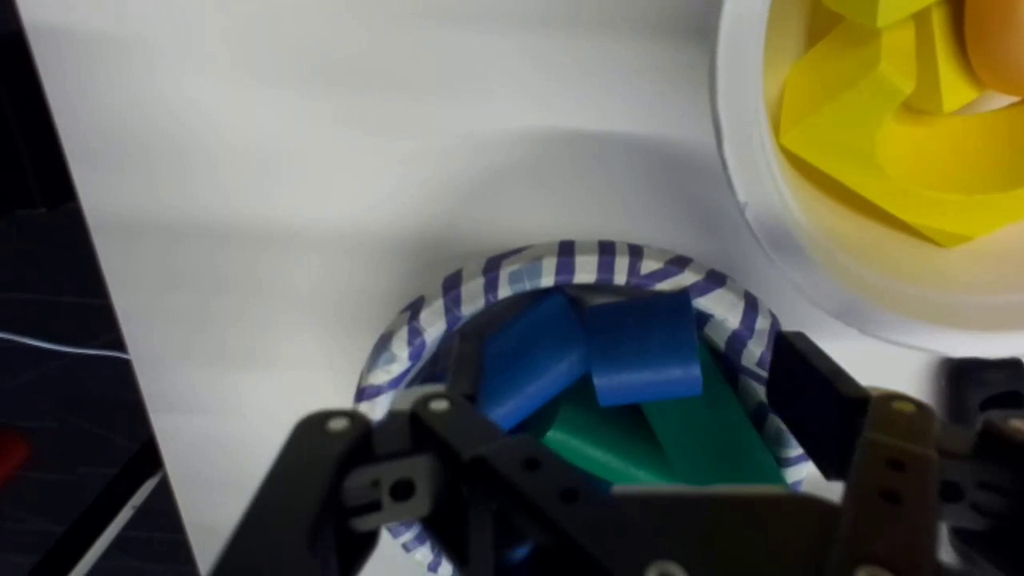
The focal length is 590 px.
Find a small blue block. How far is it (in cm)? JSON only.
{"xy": [642, 330], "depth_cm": 16.1}
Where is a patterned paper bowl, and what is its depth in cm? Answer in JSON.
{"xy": [613, 265], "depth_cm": 15.4}
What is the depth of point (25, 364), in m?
1.144
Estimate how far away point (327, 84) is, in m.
0.176
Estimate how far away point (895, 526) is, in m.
0.078
